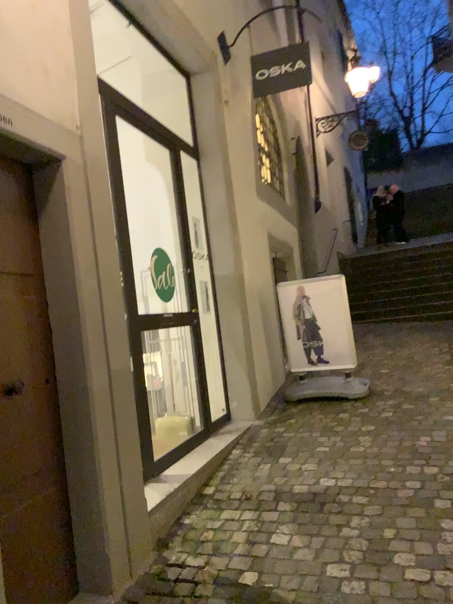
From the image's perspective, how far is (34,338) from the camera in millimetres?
2255

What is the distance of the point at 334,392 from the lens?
492cm

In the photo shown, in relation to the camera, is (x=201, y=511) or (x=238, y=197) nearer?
(x=201, y=511)

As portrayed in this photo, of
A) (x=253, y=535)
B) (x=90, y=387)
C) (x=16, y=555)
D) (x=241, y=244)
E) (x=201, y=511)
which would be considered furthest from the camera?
(x=241, y=244)

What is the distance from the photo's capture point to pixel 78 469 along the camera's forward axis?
2330 millimetres

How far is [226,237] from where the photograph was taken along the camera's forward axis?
15.6 ft

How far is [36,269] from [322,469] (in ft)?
6.91

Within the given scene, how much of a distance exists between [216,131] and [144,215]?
103cm

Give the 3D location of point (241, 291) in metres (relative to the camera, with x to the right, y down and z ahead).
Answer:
(0.13, -0.09, 4.71)

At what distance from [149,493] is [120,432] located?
0.56 m

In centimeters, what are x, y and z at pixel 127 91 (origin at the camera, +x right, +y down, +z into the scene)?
(-74, -156, 387)

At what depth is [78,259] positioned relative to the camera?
2381mm

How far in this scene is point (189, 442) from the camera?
4007mm

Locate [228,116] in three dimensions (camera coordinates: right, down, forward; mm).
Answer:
(21, -1765, 4952)

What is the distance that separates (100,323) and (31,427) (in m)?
0.55

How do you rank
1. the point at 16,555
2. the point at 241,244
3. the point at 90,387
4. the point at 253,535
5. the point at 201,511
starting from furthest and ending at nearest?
the point at 241,244, the point at 201,511, the point at 253,535, the point at 90,387, the point at 16,555

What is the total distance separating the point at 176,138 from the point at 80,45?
1558mm

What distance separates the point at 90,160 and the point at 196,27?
2479 mm

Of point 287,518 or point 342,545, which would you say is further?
point 287,518

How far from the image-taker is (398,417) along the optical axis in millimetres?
4081

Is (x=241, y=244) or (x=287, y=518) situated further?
(x=241, y=244)

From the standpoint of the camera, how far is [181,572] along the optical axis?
2.39 m

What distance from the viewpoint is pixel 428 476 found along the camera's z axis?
300 cm
